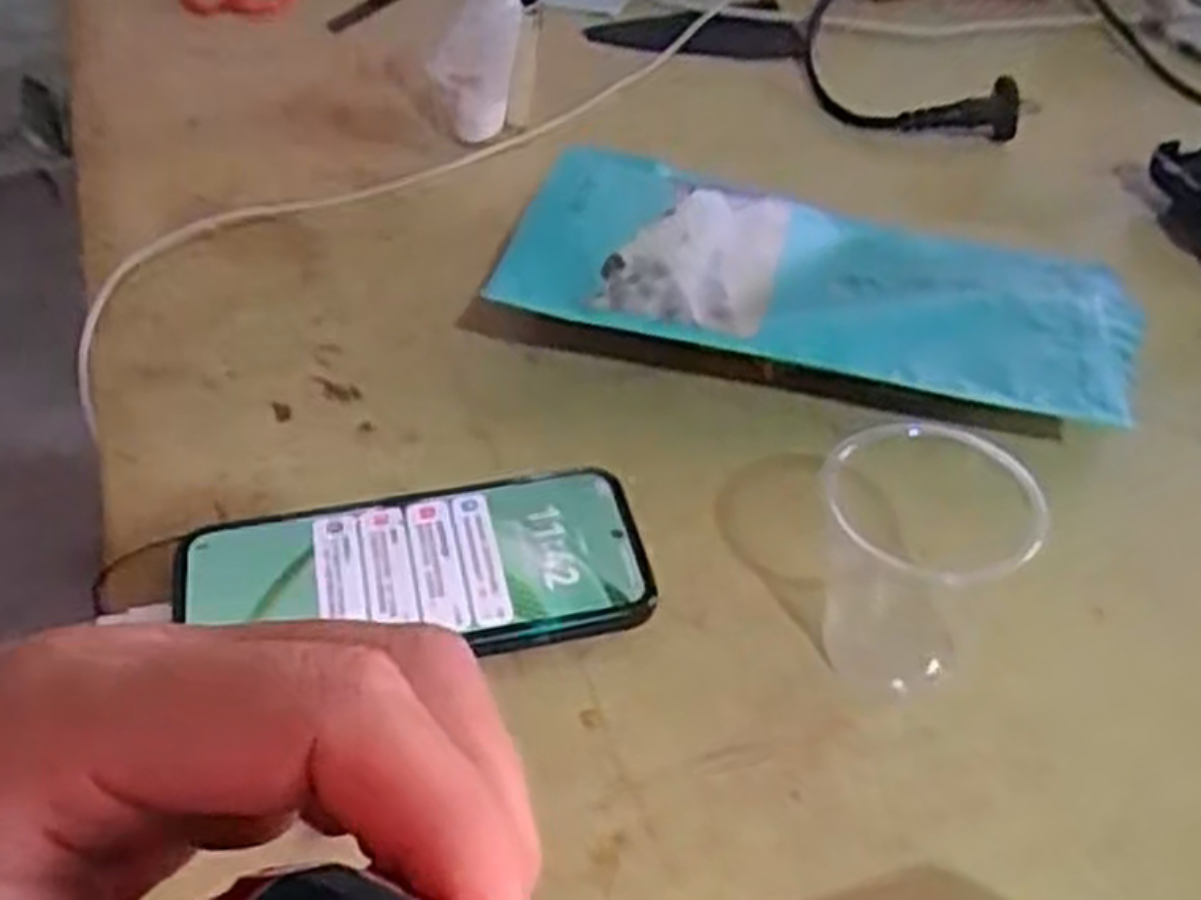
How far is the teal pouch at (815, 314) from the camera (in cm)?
54.8
